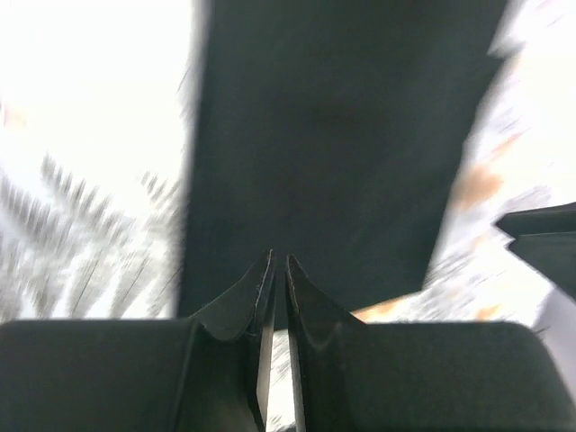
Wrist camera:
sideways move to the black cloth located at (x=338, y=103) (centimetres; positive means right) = 4
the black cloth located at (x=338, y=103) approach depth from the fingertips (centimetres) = 12
